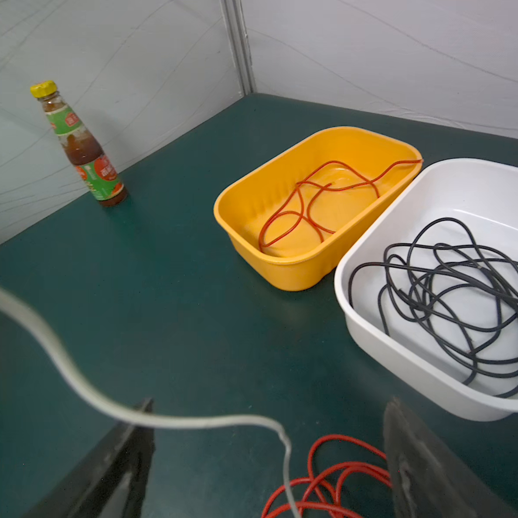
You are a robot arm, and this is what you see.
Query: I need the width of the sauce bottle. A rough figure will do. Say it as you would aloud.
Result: Forty-eight millimetres.
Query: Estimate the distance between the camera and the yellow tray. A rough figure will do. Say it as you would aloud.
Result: Two hundred seventy-nine millimetres.
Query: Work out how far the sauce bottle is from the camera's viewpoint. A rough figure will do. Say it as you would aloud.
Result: Four hundred sixty millimetres.
